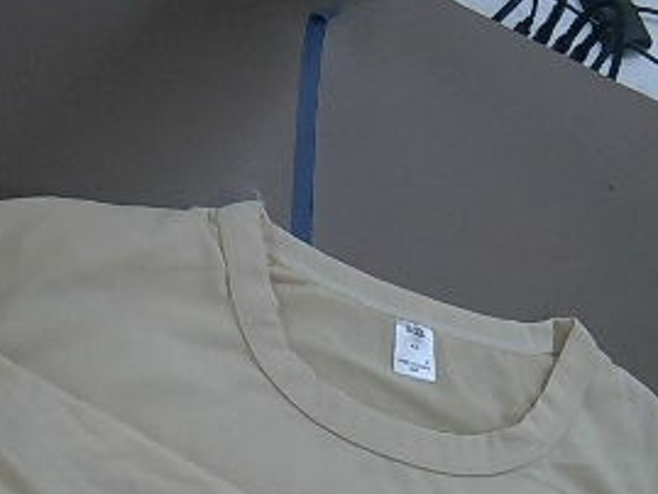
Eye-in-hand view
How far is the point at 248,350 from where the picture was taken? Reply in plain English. Its depth is about 43.5 centimetres.
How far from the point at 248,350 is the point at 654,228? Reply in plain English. About 27.8 centimetres, straight-line.
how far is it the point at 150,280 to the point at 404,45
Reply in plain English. Estimated: 21.2 centimetres.
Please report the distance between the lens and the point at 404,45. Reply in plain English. The camera is 57.4 centimetres from the point at 404,45.
